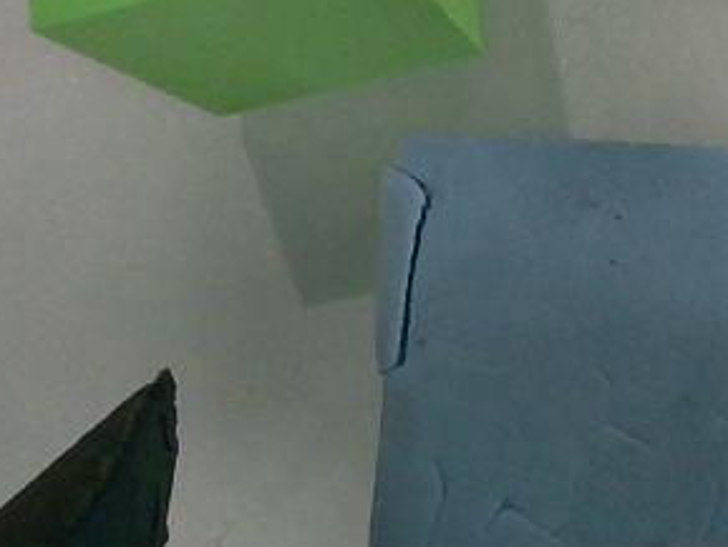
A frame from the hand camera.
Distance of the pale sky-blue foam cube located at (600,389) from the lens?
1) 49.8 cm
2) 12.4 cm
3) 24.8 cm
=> 2) 12.4 cm
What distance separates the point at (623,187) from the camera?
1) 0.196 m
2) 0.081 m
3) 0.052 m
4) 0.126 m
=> 4) 0.126 m
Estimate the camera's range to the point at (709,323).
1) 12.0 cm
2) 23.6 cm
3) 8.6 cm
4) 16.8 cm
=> 1) 12.0 cm
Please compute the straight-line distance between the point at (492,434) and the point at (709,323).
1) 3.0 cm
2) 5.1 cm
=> 1) 3.0 cm
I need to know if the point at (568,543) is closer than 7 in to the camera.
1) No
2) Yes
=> 2) Yes
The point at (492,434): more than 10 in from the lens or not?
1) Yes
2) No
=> 2) No
